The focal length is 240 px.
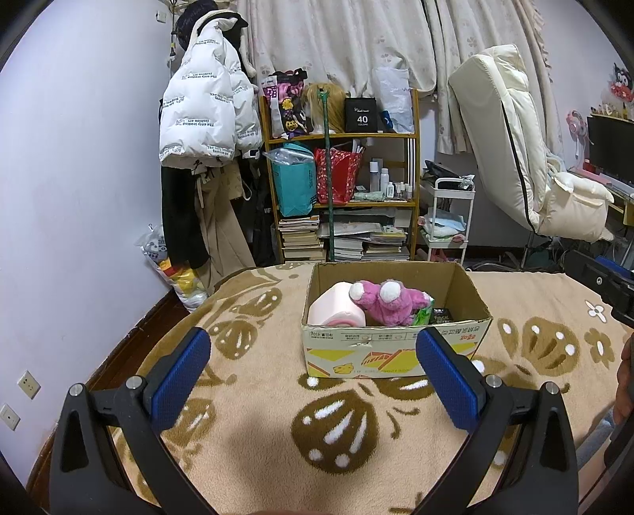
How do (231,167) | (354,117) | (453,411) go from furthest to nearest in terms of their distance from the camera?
(231,167), (354,117), (453,411)

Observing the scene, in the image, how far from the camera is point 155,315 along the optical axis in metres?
1.044

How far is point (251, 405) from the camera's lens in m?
0.285

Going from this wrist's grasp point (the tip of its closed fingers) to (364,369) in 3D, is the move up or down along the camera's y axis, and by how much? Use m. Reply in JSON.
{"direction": "down", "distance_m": 0.115}

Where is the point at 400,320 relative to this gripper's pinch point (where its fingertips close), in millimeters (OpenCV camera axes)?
(94, 32, 117)

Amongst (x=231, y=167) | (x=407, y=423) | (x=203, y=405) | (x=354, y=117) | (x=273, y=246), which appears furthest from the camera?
(x=273, y=246)

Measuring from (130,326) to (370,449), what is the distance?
1164mm

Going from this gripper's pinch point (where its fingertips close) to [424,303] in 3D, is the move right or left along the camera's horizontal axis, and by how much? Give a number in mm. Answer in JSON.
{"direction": "right", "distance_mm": 133}

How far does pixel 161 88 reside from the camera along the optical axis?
89.0 centimetres

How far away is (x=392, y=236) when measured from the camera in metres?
1.160

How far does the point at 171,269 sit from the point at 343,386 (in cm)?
98.6

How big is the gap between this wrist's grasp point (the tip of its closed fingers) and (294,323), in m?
0.318

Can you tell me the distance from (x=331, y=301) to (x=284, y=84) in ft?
3.190

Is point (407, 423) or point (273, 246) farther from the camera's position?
point (273, 246)

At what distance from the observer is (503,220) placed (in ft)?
3.984

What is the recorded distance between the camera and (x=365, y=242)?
1.185m

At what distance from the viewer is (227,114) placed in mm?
718

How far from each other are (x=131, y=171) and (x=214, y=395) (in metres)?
1.076

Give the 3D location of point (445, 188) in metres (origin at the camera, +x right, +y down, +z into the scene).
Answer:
(0.539, -0.288, 0.869)

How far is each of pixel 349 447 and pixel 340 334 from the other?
0.148 m

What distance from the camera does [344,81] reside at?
3.236 feet

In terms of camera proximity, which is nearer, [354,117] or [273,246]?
[354,117]

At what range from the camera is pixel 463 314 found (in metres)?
0.323

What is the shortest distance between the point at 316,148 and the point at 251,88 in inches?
15.86

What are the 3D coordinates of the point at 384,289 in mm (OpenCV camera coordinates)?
(69, 30, 231)

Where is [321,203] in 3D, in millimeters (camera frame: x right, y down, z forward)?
(35, -256, 1104)

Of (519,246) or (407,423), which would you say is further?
(519,246)
